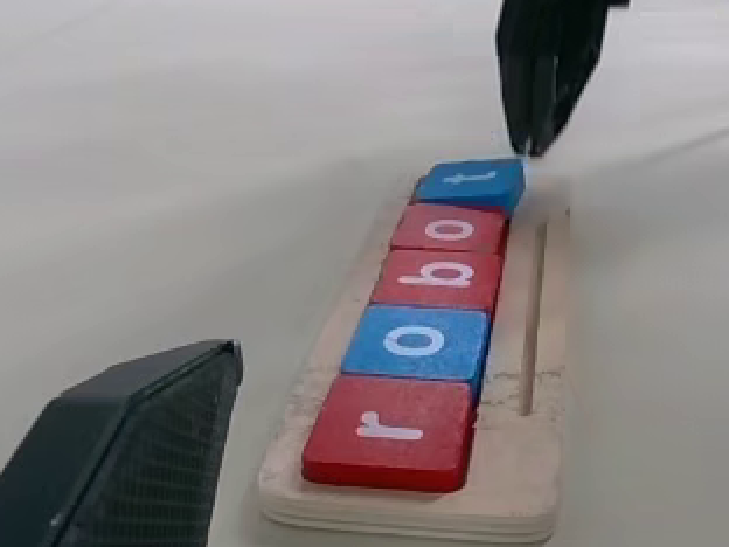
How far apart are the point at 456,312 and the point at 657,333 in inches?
2.39

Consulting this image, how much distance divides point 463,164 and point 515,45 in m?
0.042

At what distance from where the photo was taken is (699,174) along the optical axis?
331mm

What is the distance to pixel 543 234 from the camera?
0.274 m

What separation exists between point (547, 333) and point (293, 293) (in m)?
0.084

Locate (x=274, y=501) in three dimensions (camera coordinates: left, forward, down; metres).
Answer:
(0.017, 0.181, 0.045)

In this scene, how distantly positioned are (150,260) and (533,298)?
122 mm

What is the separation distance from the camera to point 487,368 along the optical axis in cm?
20.6

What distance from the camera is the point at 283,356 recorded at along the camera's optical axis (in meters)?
0.243

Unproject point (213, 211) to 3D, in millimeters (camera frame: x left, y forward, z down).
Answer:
(50, 320, -20)

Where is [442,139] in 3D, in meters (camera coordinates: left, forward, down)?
(-0.031, 0.368, -0.053)

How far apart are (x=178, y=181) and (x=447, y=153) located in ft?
0.324

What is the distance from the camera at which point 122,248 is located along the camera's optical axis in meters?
0.299

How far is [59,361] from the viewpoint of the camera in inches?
9.74

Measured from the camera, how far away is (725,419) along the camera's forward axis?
0.207 metres

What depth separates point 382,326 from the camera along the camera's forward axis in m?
0.215

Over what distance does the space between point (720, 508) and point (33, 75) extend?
0.396 m

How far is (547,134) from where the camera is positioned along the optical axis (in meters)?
0.310
